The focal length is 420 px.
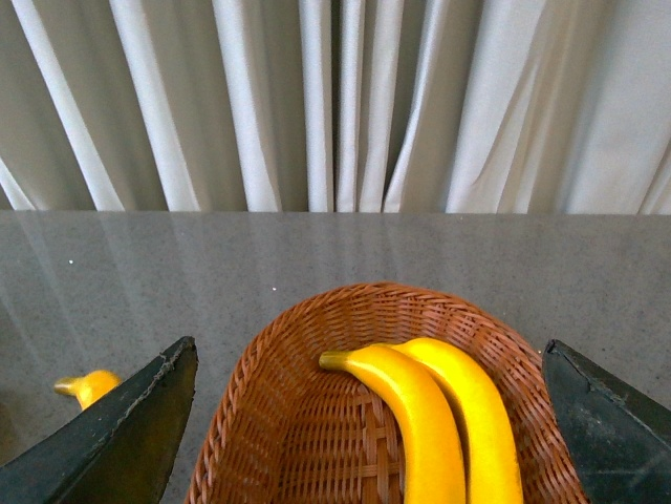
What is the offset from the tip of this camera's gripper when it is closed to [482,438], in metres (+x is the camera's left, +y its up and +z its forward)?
(-0.090, -0.099, 0.176)

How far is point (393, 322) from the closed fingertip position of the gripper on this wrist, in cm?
29.7

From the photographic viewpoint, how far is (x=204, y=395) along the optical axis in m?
0.374

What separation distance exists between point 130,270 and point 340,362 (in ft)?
1.096

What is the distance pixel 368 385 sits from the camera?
336mm

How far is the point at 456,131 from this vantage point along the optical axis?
0.595m

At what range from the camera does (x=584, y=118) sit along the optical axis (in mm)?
574

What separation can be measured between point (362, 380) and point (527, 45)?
1.382 ft

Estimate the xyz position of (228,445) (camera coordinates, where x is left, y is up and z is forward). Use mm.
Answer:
(69, -121, 267)

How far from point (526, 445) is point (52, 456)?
12.02 inches

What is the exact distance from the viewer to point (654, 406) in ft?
0.247

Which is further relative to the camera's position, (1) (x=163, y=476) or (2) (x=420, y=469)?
(2) (x=420, y=469)

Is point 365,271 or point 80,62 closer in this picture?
point 365,271

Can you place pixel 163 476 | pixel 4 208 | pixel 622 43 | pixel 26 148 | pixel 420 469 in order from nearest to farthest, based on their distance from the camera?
pixel 163 476 → pixel 420 469 → pixel 622 43 → pixel 26 148 → pixel 4 208

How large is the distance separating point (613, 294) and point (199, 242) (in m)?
0.532

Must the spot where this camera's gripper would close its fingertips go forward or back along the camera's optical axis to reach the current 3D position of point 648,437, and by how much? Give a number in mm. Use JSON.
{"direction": "back", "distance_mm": 30}

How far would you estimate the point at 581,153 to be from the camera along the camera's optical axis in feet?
1.958

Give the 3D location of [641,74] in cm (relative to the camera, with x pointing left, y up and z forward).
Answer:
(-37.5, 22.5, 50.8)

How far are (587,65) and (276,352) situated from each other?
53.8 cm

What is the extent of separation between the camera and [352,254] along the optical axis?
1.838 ft

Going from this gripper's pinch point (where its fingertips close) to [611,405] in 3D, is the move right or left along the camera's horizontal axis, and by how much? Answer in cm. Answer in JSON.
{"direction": "right", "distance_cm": 4.4}

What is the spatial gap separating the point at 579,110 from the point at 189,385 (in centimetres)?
64.8

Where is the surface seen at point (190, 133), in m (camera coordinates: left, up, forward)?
(0.216, 0.182, 0.617)

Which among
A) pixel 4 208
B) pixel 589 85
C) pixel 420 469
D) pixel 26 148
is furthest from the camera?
pixel 4 208

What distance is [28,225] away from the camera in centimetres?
63.9

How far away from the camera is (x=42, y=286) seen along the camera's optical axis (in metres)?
0.510

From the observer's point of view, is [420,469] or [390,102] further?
[390,102]
